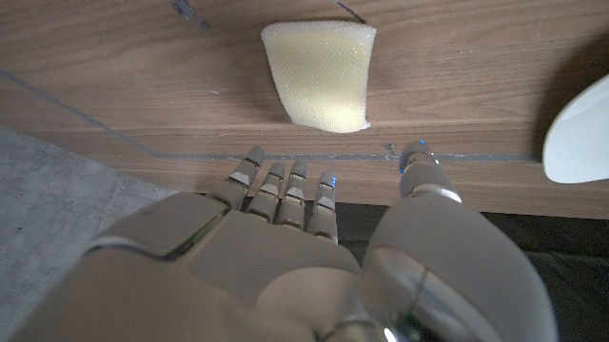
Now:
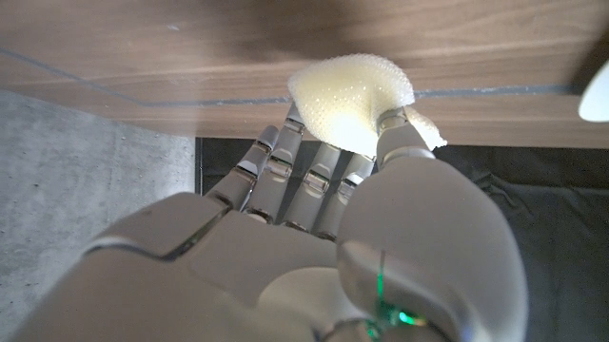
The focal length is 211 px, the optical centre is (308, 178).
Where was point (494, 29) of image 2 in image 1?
[456, 109]
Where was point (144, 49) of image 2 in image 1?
[180, 107]
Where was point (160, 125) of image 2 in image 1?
[162, 178]
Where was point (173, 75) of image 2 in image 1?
[196, 130]
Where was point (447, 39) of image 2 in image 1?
[423, 113]
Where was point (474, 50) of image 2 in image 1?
[444, 123]
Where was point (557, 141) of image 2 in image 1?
[527, 207]
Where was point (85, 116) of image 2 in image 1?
[92, 164]
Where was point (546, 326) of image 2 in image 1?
out of view
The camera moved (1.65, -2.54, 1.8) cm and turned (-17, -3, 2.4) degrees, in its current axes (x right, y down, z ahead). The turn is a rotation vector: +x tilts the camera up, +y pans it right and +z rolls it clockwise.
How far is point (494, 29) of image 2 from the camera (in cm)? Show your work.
Match in image 1: (456, 109)
Lens distortion: small, but non-square pixels can throw off triangulation
Depth by eye ≈ 14.4 cm
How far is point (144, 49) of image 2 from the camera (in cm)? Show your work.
Match in image 1: (180, 107)
Lens distortion: small, but non-square pixels can throw off triangulation
Depth by eye ≈ 20.0 cm
